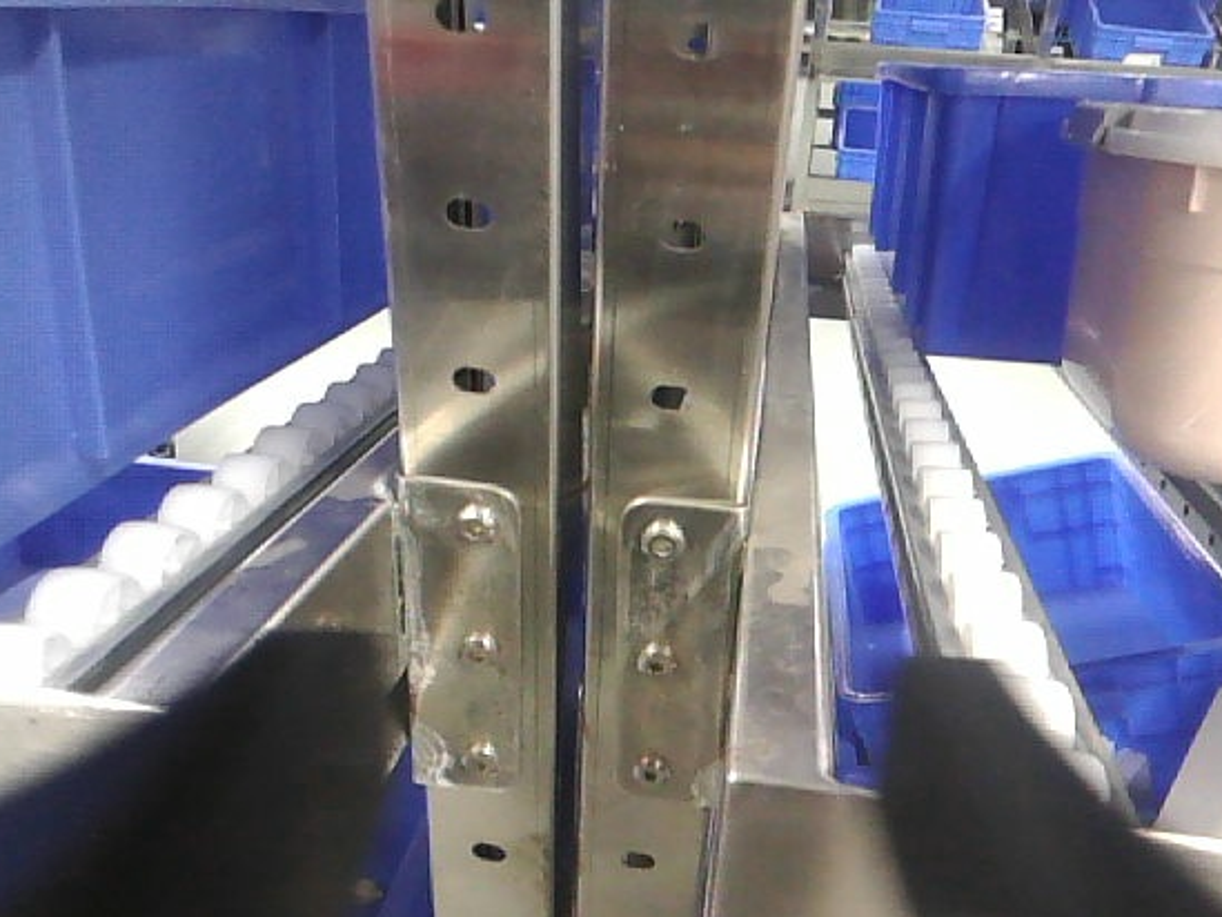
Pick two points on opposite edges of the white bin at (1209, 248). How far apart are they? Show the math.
Physical span ≈ 15.3 cm
Opposite edges: (1209, 112), (1209, 479)
Span in pixels = 479 - 112 = 367 px
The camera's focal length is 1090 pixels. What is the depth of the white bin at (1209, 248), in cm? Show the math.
Depth = focal length × physical span / span in pixels = 1090 × 15.3 / 367 = 45.4 cm
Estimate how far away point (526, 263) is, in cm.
28.4
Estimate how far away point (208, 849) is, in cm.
8.3
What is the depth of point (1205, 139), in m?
0.42
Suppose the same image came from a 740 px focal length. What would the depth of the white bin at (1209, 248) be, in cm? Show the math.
Depth = focal length × physical span / span in pixels = 740 × 15.3 / 367 = 30.9 cm
